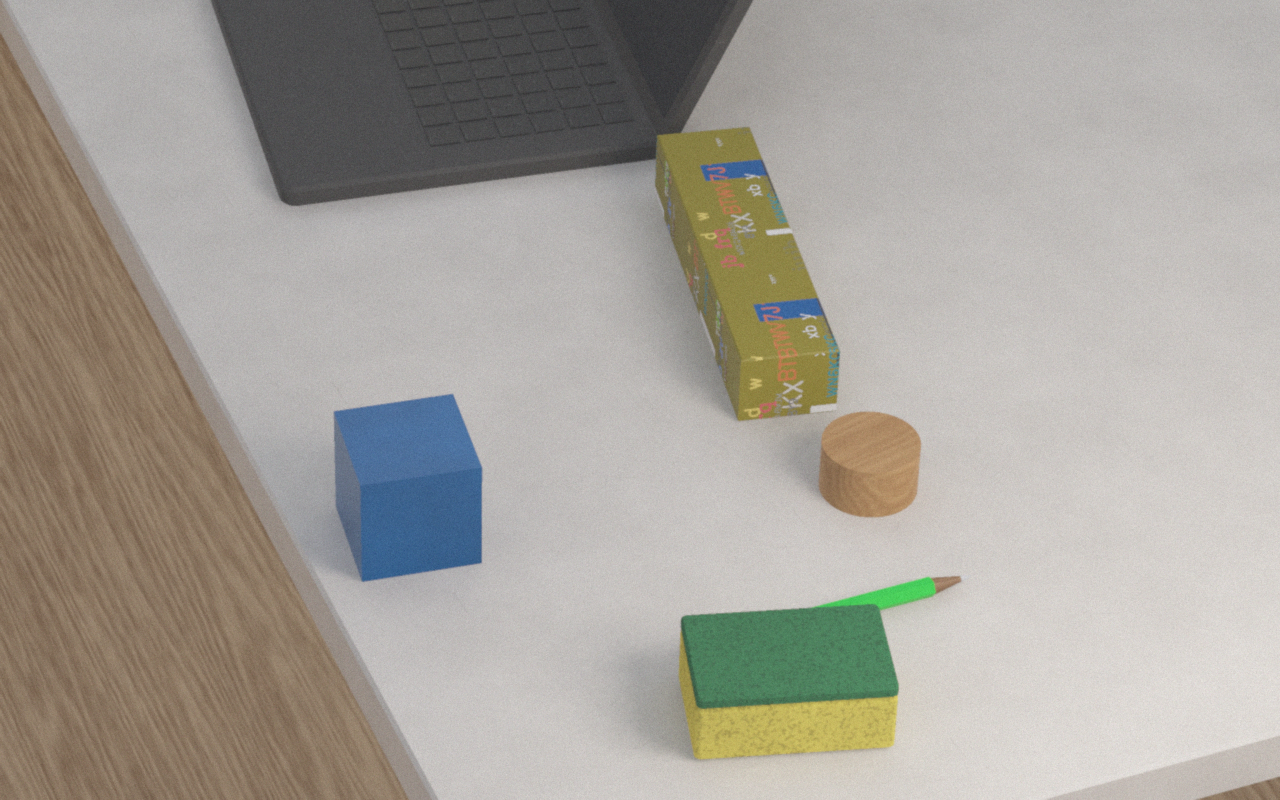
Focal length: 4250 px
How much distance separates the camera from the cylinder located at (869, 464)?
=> 2.01 meters.
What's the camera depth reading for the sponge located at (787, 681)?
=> 1.87 meters.
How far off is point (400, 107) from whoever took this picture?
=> 2.27 meters.
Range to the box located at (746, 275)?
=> 2.11 meters.
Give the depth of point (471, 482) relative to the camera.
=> 1.96 meters.
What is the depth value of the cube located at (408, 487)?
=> 1.95 meters.
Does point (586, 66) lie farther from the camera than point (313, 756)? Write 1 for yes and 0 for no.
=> 0
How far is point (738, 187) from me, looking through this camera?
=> 2.17 meters.
